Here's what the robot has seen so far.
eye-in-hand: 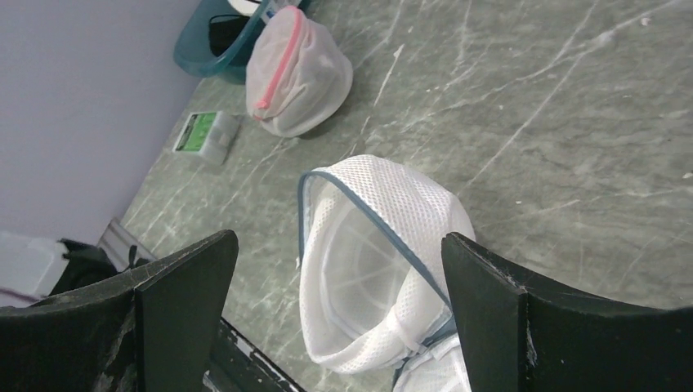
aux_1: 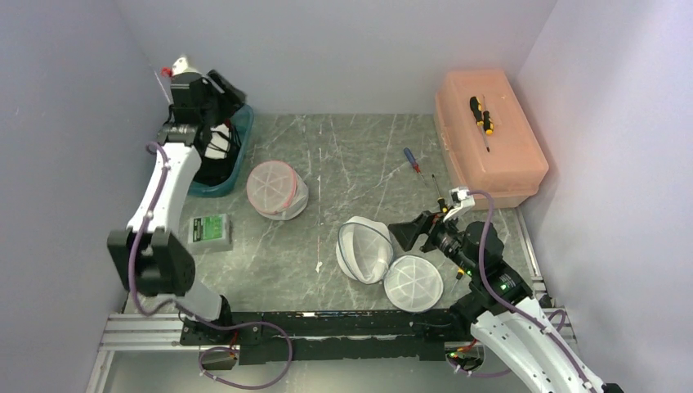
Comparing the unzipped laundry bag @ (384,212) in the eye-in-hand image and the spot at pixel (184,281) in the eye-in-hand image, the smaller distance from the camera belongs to the spot at pixel (184,281) in the eye-in-hand image.
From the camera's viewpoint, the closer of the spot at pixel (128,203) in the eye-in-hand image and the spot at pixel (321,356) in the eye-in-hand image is the spot at pixel (321,356) in the eye-in-hand image.
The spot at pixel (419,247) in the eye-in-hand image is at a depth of 0.254 metres.
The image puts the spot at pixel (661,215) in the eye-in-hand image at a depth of 0.261 metres.
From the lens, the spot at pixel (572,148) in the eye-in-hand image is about 0.313 metres away.
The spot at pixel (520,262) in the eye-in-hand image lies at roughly 0.300 metres from the camera.
